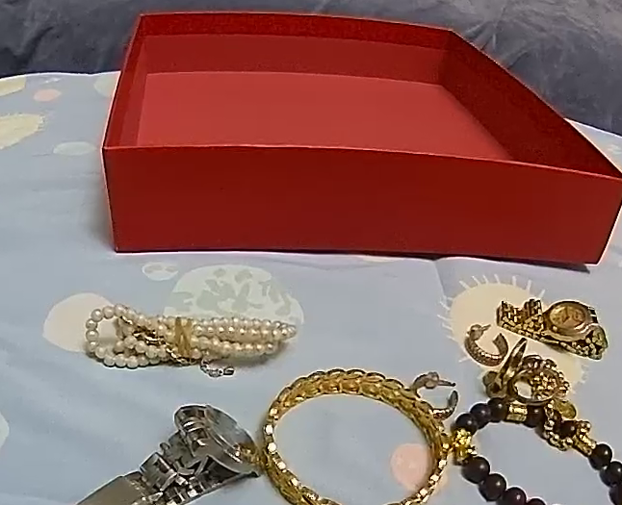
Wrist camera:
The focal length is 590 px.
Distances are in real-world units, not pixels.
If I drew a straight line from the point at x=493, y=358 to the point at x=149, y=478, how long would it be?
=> 5.3 in.
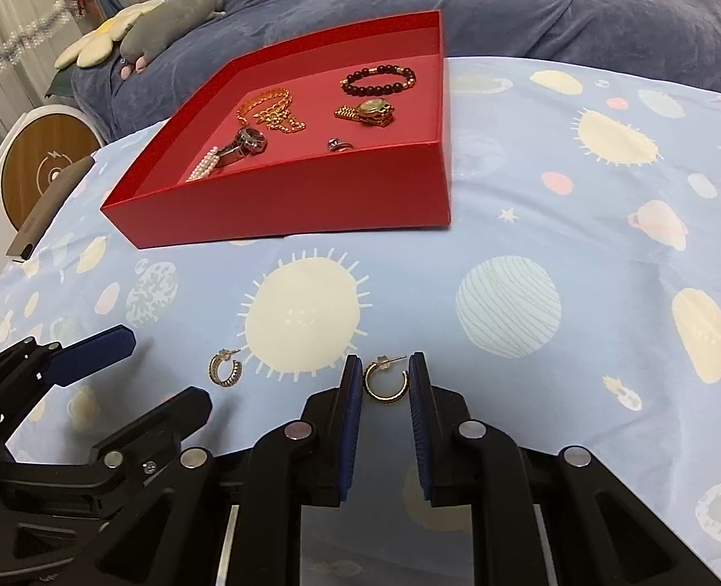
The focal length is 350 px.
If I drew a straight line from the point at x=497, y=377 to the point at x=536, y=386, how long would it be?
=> 0.6 in.
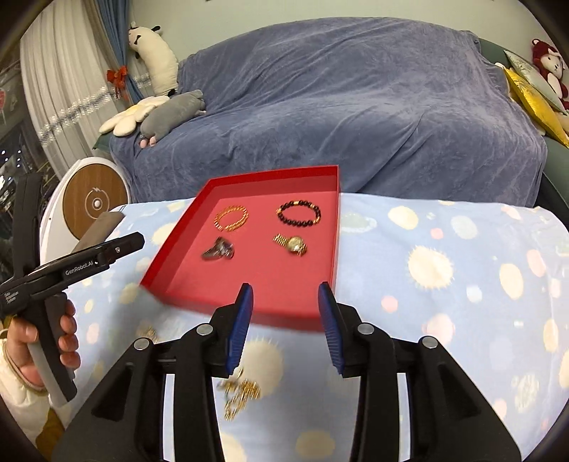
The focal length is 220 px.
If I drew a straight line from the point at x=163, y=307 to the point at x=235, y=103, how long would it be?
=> 44.2 in.
